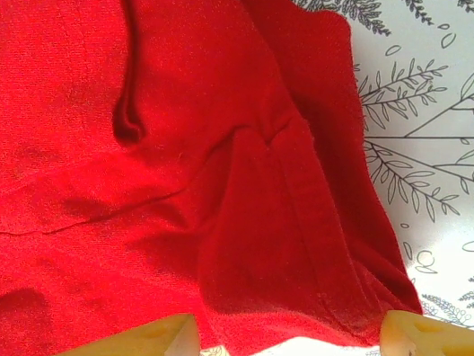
In the end effector frame, the vertical misalignment between the approach axis and the red cloth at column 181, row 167 is 0.030 m up.
The gripper's remaining advance to be level with the red cloth is 0.042 m.
In the photo, the red cloth is found to the left of the gripper.
